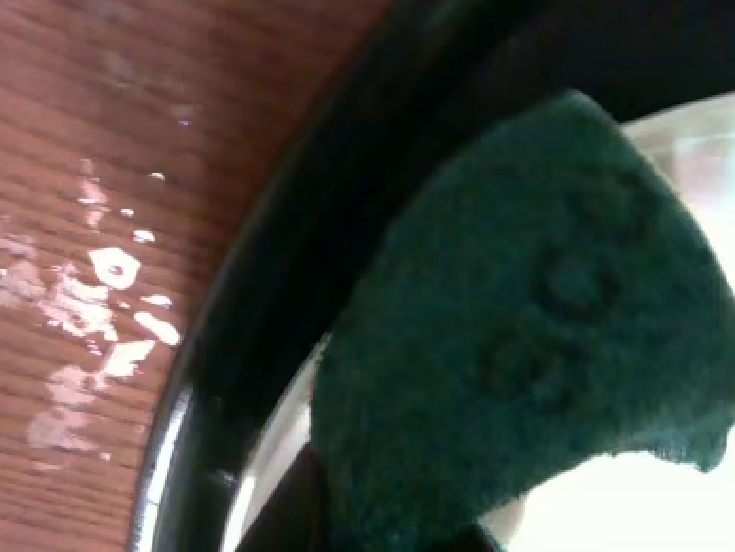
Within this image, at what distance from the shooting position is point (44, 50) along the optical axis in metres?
0.091

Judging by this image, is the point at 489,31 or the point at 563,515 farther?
the point at 563,515

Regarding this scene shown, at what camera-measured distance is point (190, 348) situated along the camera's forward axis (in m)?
0.108

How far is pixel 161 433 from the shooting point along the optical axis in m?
0.112

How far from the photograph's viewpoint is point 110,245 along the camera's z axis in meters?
0.103

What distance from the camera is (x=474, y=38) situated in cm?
9.6

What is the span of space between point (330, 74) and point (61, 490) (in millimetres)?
94

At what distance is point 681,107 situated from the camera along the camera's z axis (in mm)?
104

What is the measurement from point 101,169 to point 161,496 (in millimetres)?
61

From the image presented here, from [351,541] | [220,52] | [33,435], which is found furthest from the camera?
[33,435]

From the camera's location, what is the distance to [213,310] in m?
0.105

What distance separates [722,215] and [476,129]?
0.162 feet

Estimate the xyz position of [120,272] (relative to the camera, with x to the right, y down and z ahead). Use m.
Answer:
(-0.042, -0.001, 0.105)

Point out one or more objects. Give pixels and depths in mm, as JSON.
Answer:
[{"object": "teal sponge", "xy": [531, 332], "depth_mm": 76}]

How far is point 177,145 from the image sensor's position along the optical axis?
98 mm

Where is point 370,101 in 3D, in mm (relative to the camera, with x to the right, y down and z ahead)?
(0, -28, 97)

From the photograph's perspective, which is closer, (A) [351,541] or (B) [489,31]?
(A) [351,541]
